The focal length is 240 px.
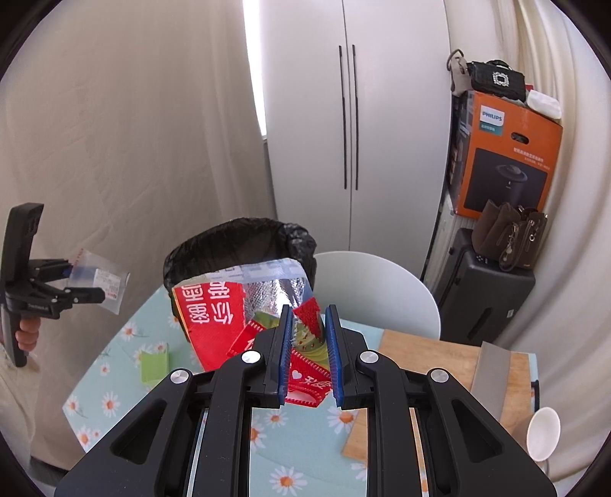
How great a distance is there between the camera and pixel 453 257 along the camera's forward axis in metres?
0.896

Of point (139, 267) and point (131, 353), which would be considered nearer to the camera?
point (131, 353)

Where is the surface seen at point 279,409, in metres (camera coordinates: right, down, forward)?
(-0.042, 0.258, 0.329)

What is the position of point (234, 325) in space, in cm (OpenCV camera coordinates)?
(-4.2, 4.2, 13.2)

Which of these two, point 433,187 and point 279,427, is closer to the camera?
point 279,427

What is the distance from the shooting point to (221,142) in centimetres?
94.5

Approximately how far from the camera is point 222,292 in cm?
13.4

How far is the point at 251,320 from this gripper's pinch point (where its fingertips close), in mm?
32

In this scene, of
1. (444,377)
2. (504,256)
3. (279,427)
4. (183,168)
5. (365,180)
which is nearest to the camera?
(444,377)

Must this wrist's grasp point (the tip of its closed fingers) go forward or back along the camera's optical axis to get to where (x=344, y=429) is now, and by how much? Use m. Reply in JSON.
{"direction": "forward", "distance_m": 0.163}

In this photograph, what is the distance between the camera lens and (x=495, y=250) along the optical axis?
646 millimetres

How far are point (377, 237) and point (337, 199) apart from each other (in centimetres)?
32.9

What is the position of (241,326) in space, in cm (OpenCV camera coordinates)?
(-3.7, 4.3, 13.2)

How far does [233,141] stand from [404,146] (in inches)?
32.94

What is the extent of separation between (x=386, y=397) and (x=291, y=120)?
1.316 m

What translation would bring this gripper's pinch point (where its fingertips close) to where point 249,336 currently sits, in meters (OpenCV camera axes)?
(-0.034, 0.012, 0.002)

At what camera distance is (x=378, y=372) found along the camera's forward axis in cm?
6.9

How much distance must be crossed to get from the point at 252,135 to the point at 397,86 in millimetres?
787

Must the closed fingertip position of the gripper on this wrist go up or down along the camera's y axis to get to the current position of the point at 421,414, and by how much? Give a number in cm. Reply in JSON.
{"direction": "down", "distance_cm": 1.8}

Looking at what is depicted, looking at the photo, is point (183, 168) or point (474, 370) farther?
point (183, 168)

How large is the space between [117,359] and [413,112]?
1409 mm

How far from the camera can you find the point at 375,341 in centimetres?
41.9

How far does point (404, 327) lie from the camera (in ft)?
1.504

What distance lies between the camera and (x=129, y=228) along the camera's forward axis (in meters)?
0.633

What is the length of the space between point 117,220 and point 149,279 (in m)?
0.270

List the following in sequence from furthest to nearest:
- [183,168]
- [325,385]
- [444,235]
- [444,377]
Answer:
1. [444,235]
2. [183,168]
3. [325,385]
4. [444,377]

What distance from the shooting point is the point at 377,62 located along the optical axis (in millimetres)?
774
